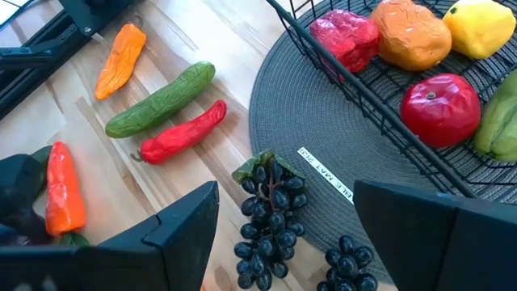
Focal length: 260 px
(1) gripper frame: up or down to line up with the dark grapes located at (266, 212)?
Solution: down
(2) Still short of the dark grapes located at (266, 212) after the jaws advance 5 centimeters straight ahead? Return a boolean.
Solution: true
